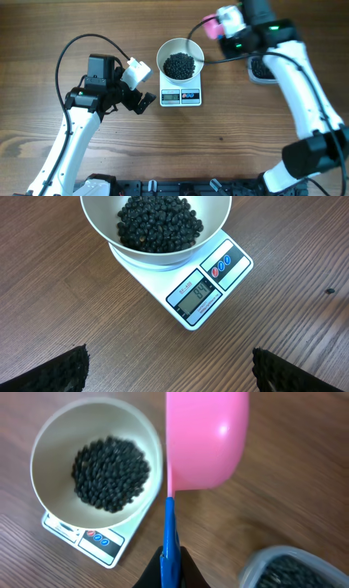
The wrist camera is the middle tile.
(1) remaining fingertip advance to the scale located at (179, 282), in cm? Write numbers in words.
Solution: Seventeen centimetres
